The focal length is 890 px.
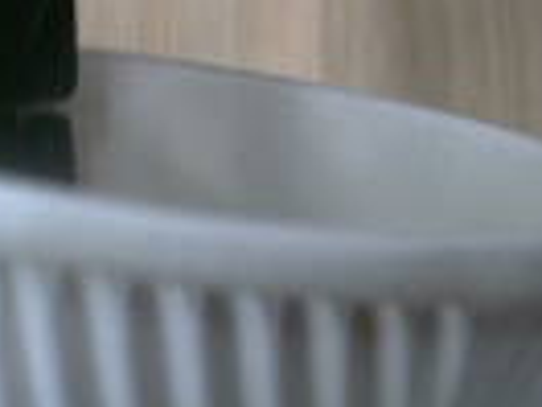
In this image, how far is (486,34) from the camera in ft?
0.579

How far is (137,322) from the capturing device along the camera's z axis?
4.5 centimetres

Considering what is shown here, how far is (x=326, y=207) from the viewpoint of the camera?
98 millimetres

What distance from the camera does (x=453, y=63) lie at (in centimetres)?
17.8

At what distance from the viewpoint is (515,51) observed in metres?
0.173

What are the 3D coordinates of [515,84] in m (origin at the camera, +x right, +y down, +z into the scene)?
(0.041, -0.021, 0.170)

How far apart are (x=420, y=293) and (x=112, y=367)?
0.016 m

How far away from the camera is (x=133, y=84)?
99 millimetres

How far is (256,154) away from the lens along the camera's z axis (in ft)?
0.325

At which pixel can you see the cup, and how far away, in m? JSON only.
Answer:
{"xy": [149, 339], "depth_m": 0.046}

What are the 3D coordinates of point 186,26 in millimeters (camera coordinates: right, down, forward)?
(-21, -43, 218)

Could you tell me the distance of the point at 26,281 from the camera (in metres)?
0.044
